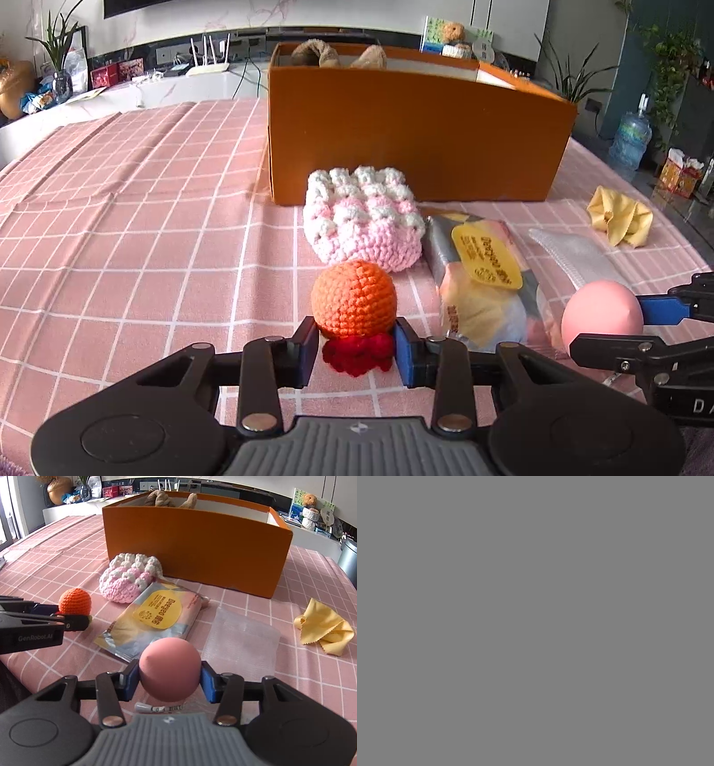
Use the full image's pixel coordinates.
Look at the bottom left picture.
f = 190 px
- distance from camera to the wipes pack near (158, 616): 222 millimetres.
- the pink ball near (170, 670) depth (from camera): 119 millimetres.
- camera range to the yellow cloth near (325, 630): 217 millimetres.
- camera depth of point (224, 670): 192 millimetres.
